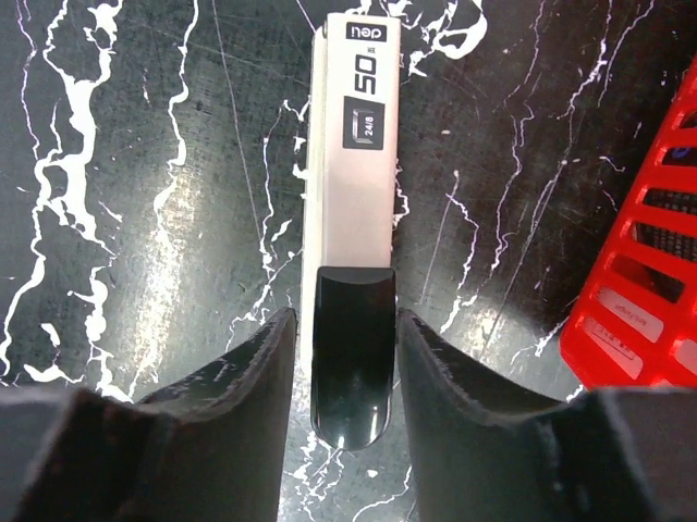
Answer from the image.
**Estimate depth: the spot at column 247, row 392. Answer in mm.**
78 millimeters

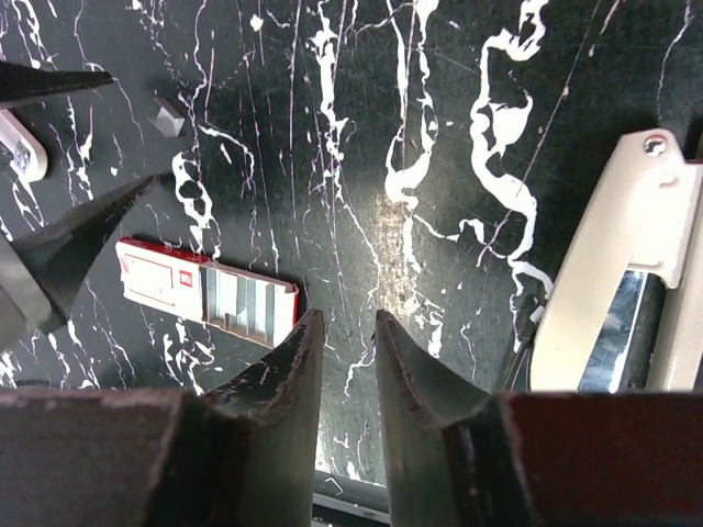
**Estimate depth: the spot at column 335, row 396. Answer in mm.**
250 millimeters

